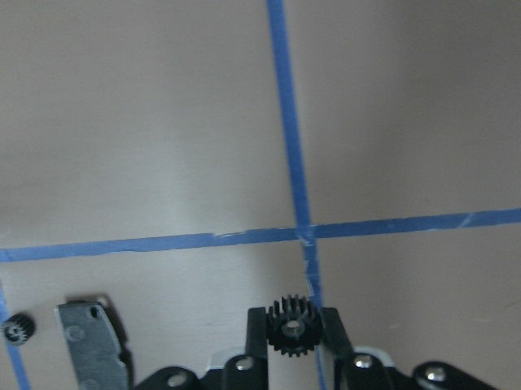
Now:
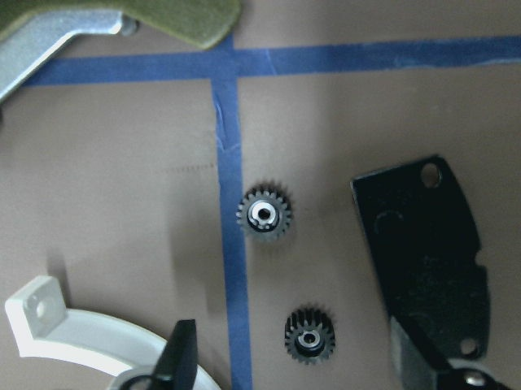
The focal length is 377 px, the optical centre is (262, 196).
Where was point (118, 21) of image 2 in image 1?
out of view
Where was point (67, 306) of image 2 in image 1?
out of view
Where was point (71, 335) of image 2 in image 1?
out of view
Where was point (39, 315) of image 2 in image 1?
out of view
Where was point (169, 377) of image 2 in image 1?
on the gripper
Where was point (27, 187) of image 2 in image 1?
out of view
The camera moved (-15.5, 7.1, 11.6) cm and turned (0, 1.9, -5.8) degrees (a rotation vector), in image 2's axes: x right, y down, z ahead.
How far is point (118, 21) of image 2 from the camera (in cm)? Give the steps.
Same point in image 1: out of view, so can't triangulate
Depth by eye ≈ 13.0 cm
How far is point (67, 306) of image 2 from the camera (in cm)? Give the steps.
Same point in image 1: out of view, so can't triangulate
Depth by eye ≈ 17.7 cm
